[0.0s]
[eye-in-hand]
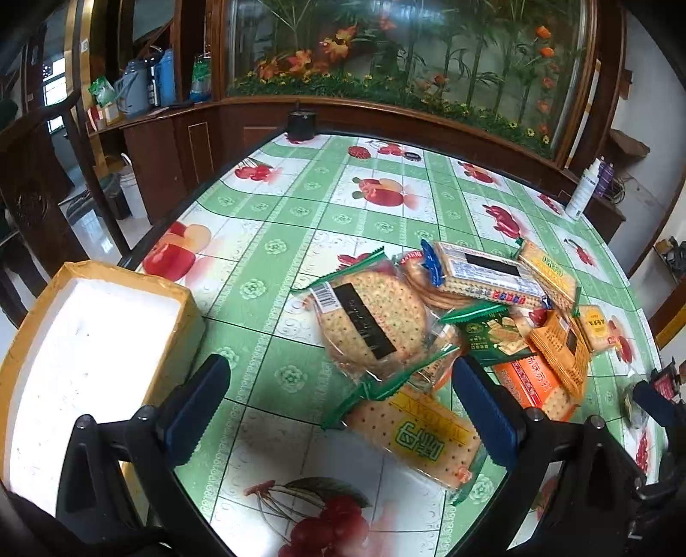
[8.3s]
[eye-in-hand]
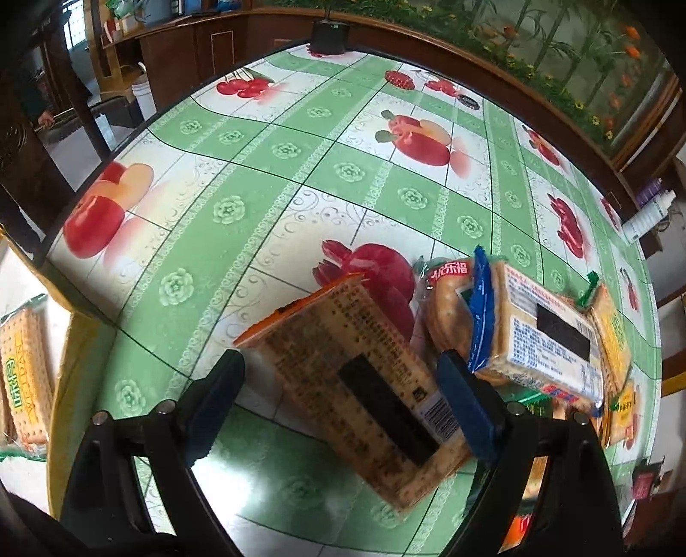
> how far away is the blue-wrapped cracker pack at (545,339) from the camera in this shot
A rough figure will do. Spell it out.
eighty-nine millimetres
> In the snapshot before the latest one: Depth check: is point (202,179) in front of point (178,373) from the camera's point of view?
nope
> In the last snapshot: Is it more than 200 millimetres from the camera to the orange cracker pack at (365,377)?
nope
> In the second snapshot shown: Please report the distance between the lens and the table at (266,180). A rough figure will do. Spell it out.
one hundred sixty-one millimetres
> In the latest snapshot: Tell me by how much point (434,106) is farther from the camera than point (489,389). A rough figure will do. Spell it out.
one hundred seventy-five millimetres
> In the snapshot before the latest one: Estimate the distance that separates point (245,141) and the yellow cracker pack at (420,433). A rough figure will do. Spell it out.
one thousand three hundred forty-eight millimetres
